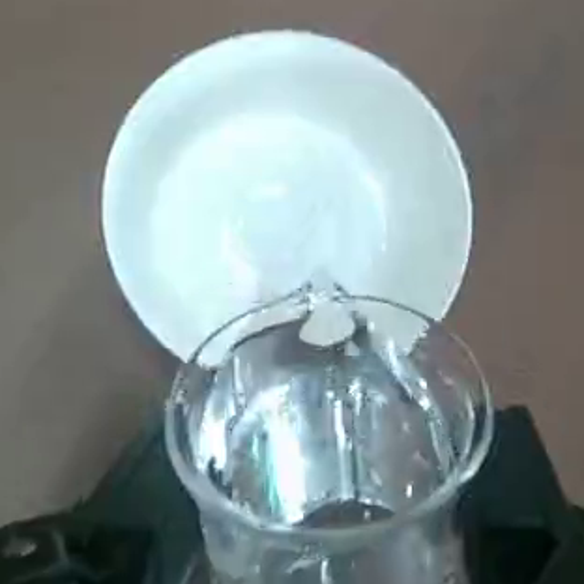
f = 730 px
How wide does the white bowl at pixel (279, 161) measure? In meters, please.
Somewhere near 0.117 meters.
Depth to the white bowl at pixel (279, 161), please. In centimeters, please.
I'd estimate 26.8 centimeters.
